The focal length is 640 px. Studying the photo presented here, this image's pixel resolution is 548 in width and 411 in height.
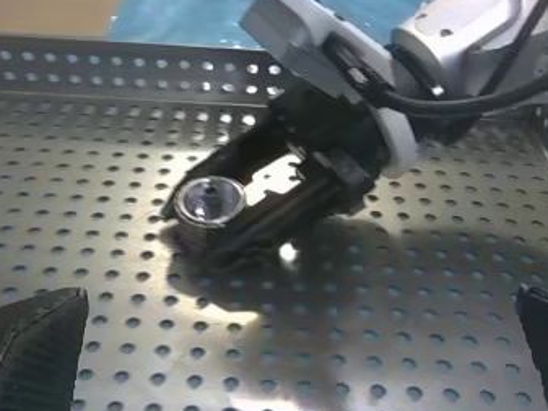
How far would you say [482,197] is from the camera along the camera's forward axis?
13.74 inches

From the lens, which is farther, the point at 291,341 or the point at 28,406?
the point at 291,341

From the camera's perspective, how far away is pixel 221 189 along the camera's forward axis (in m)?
0.31

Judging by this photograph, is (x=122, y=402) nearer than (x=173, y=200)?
Yes

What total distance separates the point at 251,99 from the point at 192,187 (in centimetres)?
12.1

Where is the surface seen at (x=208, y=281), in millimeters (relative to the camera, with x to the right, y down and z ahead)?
(-30, 36, 289)

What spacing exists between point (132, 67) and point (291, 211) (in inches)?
7.14

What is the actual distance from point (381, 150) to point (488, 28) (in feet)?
0.22

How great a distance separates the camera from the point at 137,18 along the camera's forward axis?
1.684 ft

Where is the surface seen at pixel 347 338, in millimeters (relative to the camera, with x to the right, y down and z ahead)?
(30, 56, 263)

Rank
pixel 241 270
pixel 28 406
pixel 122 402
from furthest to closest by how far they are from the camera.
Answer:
pixel 241 270 → pixel 122 402 → pixel 28 406

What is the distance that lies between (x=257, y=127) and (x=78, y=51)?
15.1 cm

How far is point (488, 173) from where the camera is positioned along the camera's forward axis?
0.37 m

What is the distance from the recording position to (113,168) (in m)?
0.35

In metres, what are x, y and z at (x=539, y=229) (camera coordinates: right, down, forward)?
(0.135, 0.013, 0.332)

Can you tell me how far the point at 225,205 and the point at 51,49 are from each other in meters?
0.18

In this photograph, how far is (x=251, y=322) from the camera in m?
0.27

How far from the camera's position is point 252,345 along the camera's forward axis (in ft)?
0.85

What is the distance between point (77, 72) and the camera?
407 mm

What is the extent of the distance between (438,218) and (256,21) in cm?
13.6

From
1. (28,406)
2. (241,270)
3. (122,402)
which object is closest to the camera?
(28,406)

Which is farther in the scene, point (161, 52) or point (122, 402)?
point (161, 52)

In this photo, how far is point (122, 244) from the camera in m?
0.30
